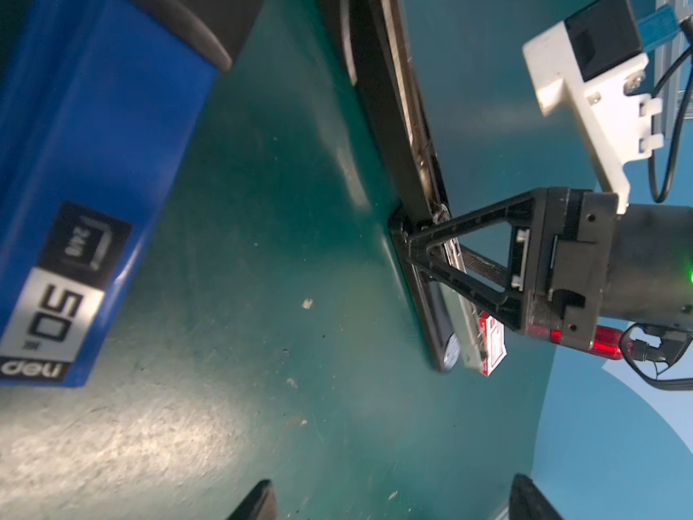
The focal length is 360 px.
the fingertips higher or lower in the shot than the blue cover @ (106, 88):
lower
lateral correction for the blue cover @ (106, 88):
left
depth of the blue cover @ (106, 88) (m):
0.073
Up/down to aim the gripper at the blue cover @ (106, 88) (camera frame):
up
